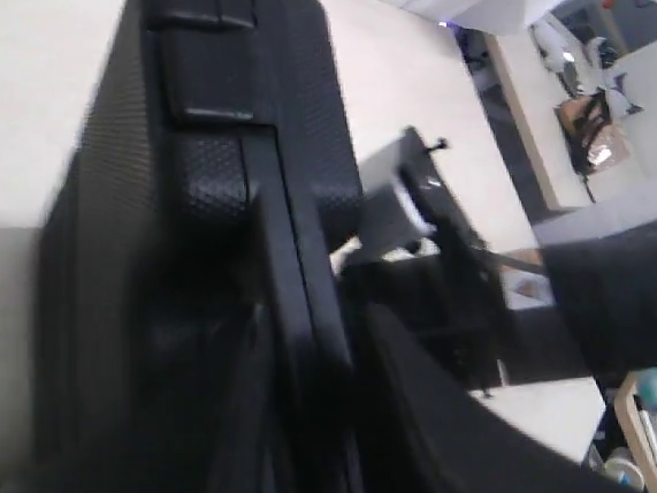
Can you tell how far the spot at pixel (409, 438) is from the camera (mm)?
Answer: Roughly 68 mm from the viewpoint.
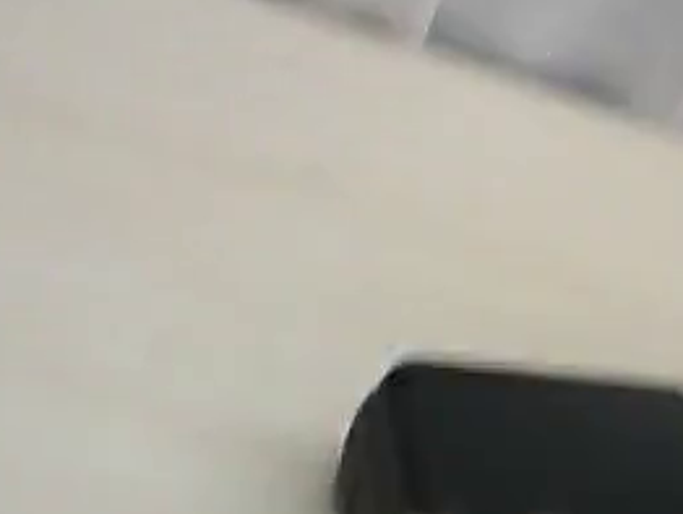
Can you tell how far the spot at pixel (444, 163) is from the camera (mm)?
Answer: Roughly 564 mm from the viewpoint.
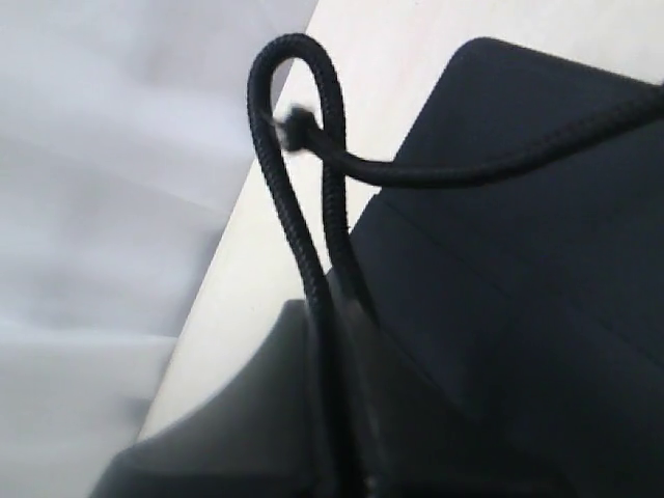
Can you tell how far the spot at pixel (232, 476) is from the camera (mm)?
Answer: Roughly 51 mm from the viewpoint.
